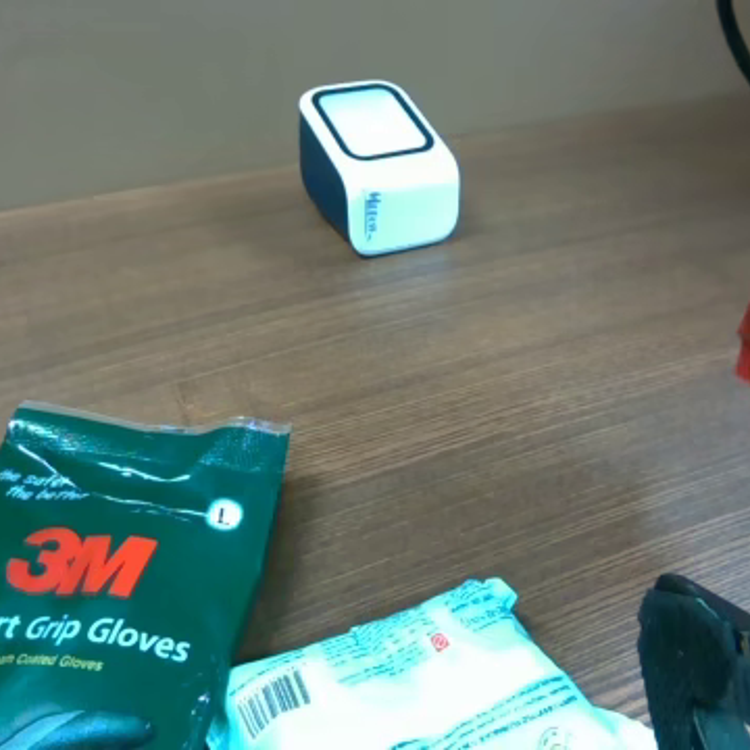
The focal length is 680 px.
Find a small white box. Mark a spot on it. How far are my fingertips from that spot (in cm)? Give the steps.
Where the fingertips would meet: pixel (289, 615), depth: about 9.5 cm
Small white box: pixel (380, 167), depth: about 46.1 cm
Forward = object depth - fingertip depth = 46.1 - 9.5 = 36.6 cm
Right of the fingertips: about 5.8 cm
Down from the fingertips: about -17.6 cm
Straight-line distance = sqrt(forward^2 + right^2 + down^2) = sqrt(36.6^2 + 5.8^2 + (-17.6)^2) = 41.0 cm
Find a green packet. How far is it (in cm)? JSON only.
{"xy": [92, 563], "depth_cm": 26.1}
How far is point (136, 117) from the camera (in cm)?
55.7
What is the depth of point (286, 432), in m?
0.298
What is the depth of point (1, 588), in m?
0.254
